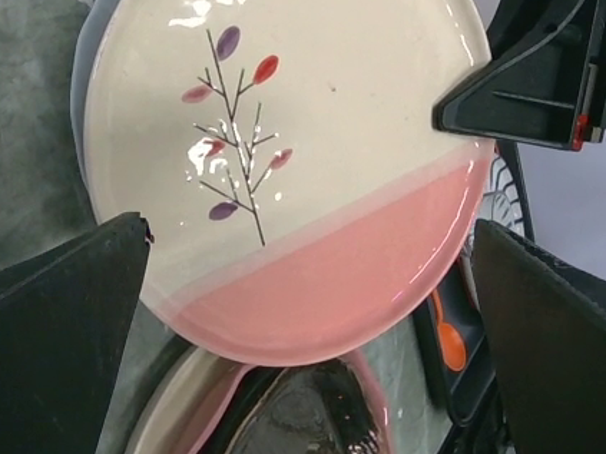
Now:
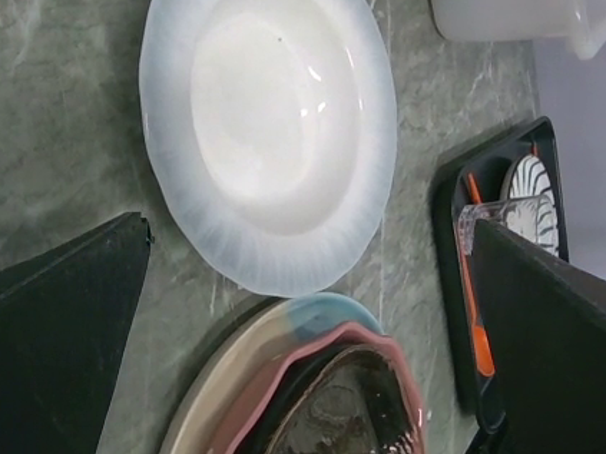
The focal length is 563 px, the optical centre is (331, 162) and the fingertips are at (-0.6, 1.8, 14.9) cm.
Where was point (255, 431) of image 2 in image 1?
[211, 442]
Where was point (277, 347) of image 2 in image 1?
[233, 359]
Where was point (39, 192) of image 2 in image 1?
out of view
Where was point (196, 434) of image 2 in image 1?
[156, 448]
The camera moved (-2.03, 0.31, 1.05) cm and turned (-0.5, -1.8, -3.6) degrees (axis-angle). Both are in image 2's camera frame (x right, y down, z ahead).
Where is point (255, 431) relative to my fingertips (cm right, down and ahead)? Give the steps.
Same point in image 1: (211, 442)
Lens distortion: small
Without the rotation = (211, 442) rotated by (0.5, 1.8, 3.6) degrees = (213, 427)
Disparity in x = 213 − 255 = -42 px
Pixels from centre = 213 − 331 = -118 px
Depth = (focal length × move right − pixels from centre × move ahead) ÷ disparity = (563 × (-2.03) − (-118) × 1.05) ÷ (-42) = (-1142.89 − (-123.9)) ÷ (-42) = -1018.99 ÷ (-42) = 24.3 cm
Right of the camera = (x − centre x) × depth ÷ focal length = (255 − 331) × 24.3 ÷ 563 = -3.3 cm
Down from the camera = (y − centre y) × depth ÷ focal length = (431 − 162) × 24.3 ÷ 563 = 11.6 cm
From the fingertips = (right, down, depth) − fingertips = (-3.3, 11.6, 24.3) − (-0.6, 1.8, 14.9) = (-2.7, 9.8, 9.4) cm
Between the fingers? no
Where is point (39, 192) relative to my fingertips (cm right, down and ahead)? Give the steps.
Same point in image 1: out of view, so can't triangulate
Depth ≈ 20.5 cm
Right of the camera ≈ -10.8 cm
Down from the camera ≈ 1.1 cm
From the fingertips = (right, down, depth) − fingertips = (-10.8, 1.1, 20.5) − (-0.6, 1.8, 14.9) = (-10.2, -0.7, 5.6) cm
Between the fingers? no
